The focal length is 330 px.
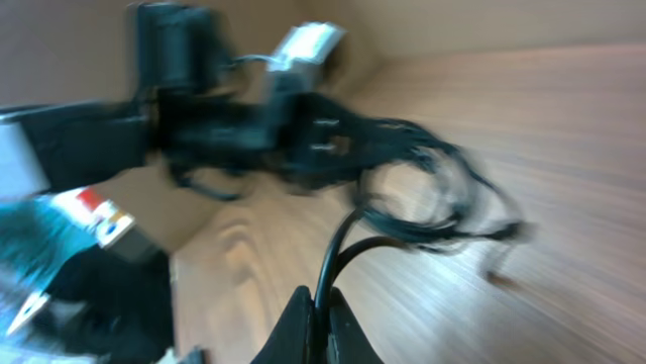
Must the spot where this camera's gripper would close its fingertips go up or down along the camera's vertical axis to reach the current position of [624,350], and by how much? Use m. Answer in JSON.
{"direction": "down", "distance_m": 0.089}

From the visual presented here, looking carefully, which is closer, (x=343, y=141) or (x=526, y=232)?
(x=343, y=141)

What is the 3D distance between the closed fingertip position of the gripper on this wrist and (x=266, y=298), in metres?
0.448

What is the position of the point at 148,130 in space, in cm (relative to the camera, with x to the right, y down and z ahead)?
(-13.0, -3.8, 24.7)

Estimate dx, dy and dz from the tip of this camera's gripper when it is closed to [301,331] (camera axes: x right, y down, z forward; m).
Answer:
(-0.004, -0.005, -0.029)

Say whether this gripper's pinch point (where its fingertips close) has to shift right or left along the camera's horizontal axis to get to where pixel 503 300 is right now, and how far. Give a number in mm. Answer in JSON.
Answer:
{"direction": "right", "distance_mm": 175}

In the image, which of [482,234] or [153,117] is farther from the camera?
[482,234]

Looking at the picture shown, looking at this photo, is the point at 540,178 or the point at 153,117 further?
the point at 540,178

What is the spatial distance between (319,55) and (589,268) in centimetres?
29.8

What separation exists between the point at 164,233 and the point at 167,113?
0.660 m

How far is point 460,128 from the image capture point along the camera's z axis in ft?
1.683

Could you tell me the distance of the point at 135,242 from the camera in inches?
67.22

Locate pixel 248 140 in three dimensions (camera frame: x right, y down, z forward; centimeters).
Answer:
(-5.0, -2.9, 23.3)

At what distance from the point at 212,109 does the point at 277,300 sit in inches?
13.30

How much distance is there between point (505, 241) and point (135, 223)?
0.784 m

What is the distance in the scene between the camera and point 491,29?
1.940 feet

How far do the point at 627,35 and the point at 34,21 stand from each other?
3.185ft

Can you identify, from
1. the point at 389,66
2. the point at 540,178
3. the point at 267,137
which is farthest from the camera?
the point at 389,66

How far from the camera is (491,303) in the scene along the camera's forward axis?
1.028ft

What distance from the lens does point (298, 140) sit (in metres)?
0.235

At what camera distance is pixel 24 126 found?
0.207 m

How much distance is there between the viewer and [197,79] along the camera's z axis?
24.9 cm

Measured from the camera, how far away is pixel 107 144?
0.228 meters

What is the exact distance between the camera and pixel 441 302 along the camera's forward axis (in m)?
0.343

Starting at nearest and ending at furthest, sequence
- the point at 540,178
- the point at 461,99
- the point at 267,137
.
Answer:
1. the point at 267,137
2. the point at 540,178
3. the point at 461,99

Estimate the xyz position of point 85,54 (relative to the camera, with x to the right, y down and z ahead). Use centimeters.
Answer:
(-47.3, -25.6, 65.4)

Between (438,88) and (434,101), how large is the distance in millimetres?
42
